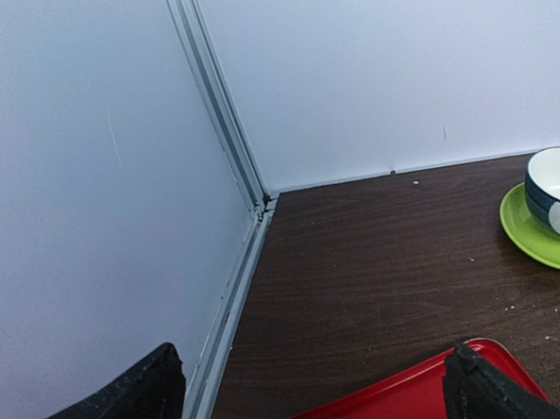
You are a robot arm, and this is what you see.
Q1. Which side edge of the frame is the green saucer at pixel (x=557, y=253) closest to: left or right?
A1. right

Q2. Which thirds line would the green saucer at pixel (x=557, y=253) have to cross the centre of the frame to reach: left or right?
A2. left

